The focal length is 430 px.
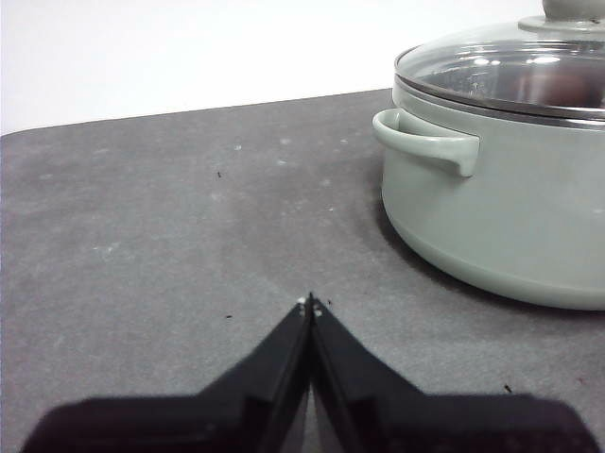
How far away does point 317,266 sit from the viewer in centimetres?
35.0

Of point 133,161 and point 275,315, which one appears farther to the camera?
point 133,161

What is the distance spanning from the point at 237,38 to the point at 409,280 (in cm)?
54.5

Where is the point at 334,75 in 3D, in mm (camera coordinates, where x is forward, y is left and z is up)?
(775, -44, 274)

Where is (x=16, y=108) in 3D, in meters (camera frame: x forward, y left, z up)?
(0.669, 0.455, 0.185)

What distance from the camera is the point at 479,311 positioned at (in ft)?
0.970

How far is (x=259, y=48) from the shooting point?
2.353ft

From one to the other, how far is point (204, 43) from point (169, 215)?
1.261 feet

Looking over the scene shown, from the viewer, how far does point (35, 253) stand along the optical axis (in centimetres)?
38.7

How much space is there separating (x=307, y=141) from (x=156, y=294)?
1.104ft

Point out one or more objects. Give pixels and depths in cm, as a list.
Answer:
- pot (510,217): 25.0 cm
- table (170,263): 36.4 cm

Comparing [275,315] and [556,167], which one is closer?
[556,167]

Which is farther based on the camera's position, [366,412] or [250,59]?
[250,59]

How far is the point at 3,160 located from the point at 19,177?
0.282ft

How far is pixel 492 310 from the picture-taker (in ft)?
0.973

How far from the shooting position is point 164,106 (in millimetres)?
727

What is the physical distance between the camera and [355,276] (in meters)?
0.337

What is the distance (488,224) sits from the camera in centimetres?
26.1
